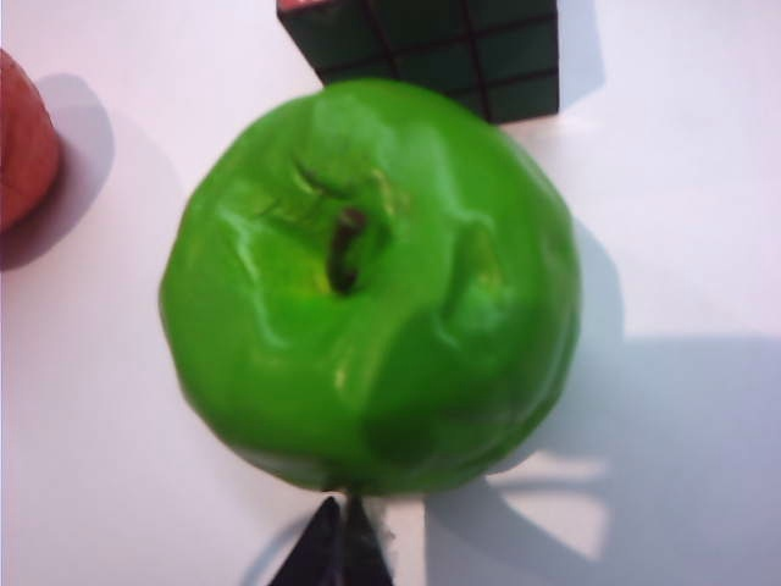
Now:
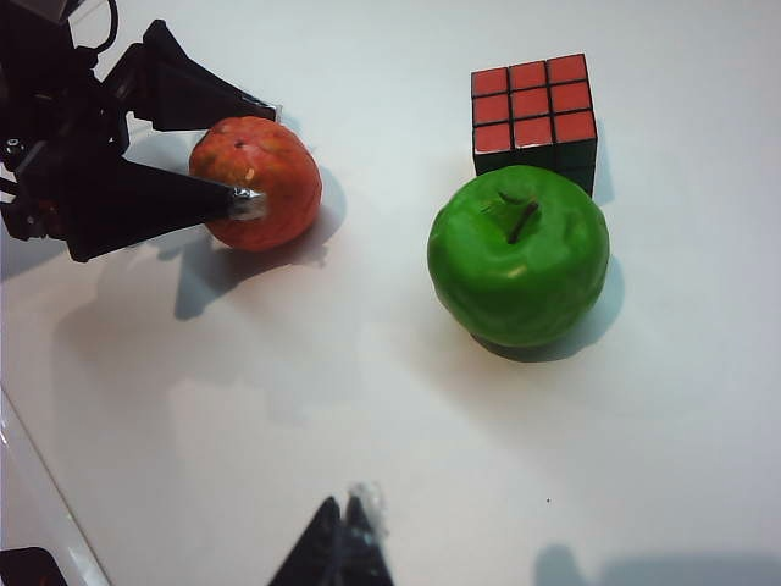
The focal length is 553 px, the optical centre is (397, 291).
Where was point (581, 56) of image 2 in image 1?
out of view
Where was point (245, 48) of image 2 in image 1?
out of view
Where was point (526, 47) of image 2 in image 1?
out of view
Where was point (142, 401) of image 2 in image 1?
out of view
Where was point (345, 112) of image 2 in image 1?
out of view
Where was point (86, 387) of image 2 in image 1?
out of view
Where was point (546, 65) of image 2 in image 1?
out of view
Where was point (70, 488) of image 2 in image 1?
out of view
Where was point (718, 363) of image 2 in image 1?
out of view
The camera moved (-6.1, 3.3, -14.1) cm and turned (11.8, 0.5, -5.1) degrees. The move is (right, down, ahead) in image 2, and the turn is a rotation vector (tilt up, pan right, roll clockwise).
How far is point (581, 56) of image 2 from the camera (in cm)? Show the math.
In image 1: out of view, so can't triangulate
Depth ≈ 27.6 cm
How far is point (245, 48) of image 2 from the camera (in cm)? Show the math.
In image 1: out of view, so can't triangulate
Depth ≈ 44.5 cm
